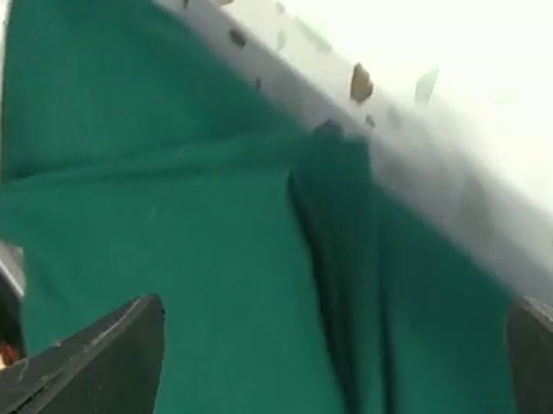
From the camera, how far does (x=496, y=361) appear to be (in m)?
0.193

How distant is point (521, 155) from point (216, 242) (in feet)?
0.324

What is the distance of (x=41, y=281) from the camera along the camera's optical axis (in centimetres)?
29.8

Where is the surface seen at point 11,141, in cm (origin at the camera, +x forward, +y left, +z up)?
(31.0, 11.2, 2.8)

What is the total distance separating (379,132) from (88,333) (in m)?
0.153

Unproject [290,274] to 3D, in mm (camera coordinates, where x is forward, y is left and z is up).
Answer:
(204, -4, -20)

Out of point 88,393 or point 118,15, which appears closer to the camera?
point 88,393

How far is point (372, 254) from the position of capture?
0.656 ft

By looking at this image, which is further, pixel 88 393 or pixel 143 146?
pixel 143 146

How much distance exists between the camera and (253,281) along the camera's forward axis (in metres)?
0.213

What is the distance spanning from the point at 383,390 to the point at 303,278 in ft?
0.131

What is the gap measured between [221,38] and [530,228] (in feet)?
0.506

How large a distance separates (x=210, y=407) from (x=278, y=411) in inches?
1.29

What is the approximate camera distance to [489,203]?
0.224 metres

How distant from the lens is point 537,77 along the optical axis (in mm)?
201

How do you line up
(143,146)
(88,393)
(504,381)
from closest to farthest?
(88,393) → (504,381) → (143,146)

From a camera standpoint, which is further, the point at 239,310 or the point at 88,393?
the point at 239,310

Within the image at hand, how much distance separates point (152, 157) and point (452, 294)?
11.0cm

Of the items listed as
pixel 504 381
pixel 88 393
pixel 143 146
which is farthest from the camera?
pixel 143 146

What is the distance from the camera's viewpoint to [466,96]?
220 mm

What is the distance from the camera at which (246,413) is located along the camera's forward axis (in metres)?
0.229

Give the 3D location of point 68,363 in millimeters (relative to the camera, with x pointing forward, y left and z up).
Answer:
(107, 31, -24)

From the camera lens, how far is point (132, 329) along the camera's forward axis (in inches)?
5.12
